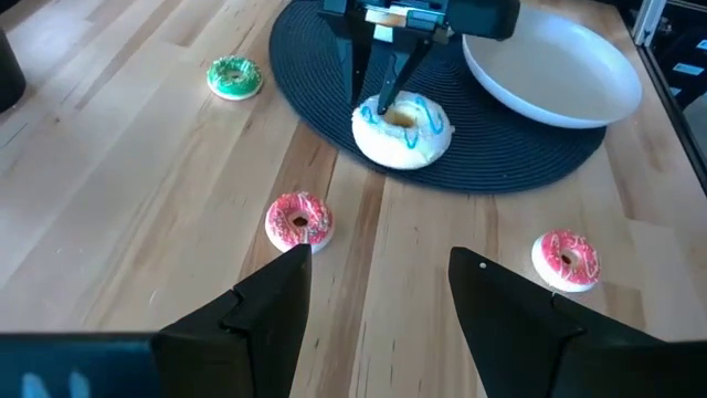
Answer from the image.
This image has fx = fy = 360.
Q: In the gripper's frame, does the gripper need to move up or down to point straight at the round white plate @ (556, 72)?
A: Shift up.
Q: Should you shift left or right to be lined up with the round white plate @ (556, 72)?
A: I'd say right.
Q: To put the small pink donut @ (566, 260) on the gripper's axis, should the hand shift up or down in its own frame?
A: You'd move down.
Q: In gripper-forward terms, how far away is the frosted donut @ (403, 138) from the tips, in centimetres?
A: Roughly 20 cm.
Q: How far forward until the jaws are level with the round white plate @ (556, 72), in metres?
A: 0.36 m or so.
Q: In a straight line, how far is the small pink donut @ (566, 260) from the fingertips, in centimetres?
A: 22 cm from the fingertips.
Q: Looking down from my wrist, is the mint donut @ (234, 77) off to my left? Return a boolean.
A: True
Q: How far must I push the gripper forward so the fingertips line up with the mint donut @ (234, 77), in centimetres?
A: The mint donut @ (234, 77) is 25 cm ahead.
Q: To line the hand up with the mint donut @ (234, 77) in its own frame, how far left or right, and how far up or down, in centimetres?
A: Move 12 cm left and 5 cm up.
